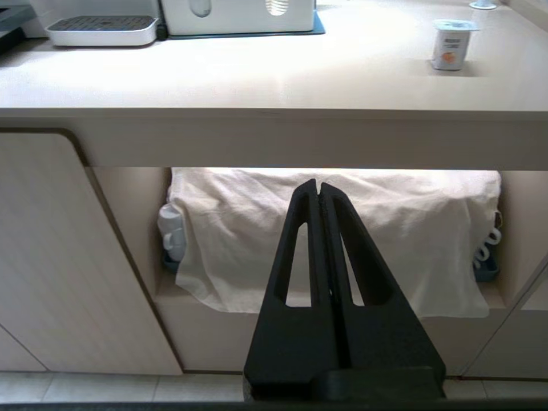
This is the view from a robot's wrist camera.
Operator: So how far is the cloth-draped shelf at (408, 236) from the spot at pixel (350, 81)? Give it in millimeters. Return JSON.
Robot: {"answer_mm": 391}
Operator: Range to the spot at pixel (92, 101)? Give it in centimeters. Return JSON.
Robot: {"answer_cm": 52.3}
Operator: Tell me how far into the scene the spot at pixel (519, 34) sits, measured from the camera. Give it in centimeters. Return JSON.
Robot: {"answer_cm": 69.0}
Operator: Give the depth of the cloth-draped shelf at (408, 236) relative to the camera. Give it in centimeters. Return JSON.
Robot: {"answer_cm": 79.3}
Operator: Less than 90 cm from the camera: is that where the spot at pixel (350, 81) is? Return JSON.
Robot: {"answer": true}
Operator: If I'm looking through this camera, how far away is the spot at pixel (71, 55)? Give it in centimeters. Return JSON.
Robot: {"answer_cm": 66.1}
